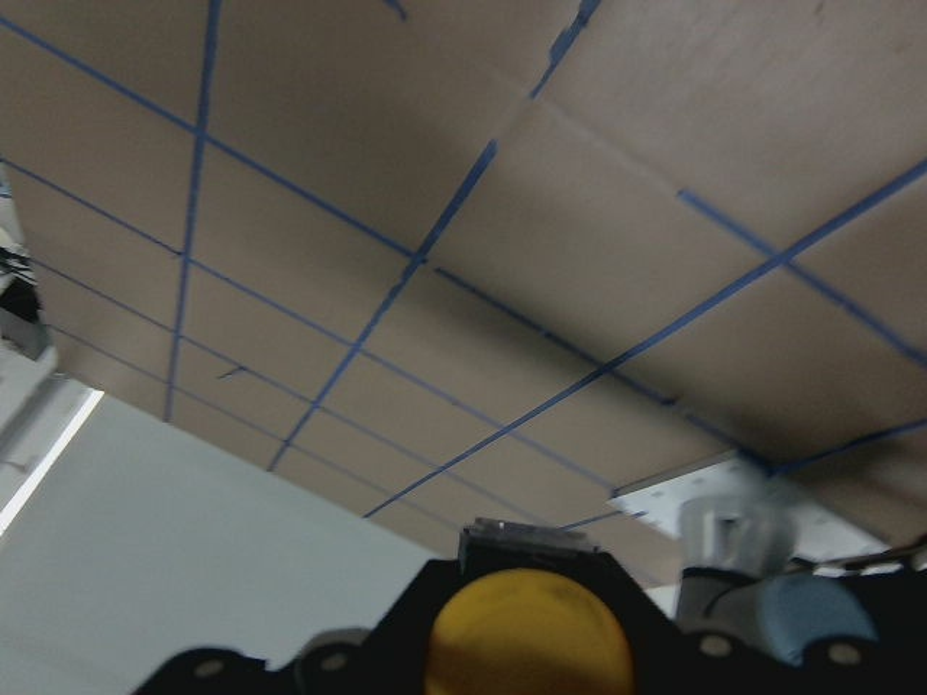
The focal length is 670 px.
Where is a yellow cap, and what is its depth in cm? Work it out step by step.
Pixel: (523, 630)
Opposite edges: (432, 632), (622, 632)
Size in pixels = 622 - 432 = 190 px
Real size: about 3.5 cm
Depth = focal length * real size / size in pixels = 670 * 3.5 / 190 = 12.3 cm
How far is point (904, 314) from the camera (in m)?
0.496
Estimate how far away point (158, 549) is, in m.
1.359
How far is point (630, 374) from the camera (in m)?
0.653
